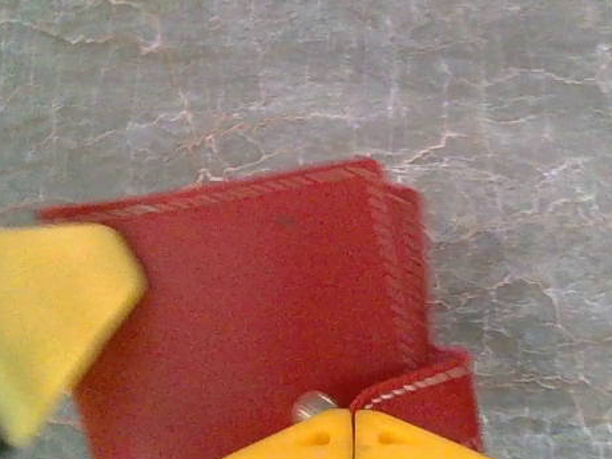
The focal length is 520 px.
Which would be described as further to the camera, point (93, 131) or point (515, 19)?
point (93, 131)

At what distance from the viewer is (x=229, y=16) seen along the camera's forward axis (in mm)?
235

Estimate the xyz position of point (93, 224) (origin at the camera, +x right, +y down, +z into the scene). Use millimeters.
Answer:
(-43, -1, 111)

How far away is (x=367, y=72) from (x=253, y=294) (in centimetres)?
12.9

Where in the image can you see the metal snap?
(310,405)

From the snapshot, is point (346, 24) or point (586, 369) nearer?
point (586, 369)

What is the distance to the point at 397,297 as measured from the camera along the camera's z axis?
0.115 meters

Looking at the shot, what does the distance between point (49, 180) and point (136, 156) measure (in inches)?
1.96

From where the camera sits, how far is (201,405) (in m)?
0.115

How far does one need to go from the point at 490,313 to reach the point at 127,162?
17.4 cm

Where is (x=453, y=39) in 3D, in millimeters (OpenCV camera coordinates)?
(58, -75, 200)

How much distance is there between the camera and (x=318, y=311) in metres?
0.115

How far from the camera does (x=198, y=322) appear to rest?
115 mm

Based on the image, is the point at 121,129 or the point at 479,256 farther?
the point at 121,129

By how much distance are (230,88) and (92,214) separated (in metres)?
0.132

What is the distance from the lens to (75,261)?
0.101m

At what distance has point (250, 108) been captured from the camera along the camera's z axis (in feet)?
0.751

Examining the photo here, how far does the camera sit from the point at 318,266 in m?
0.115
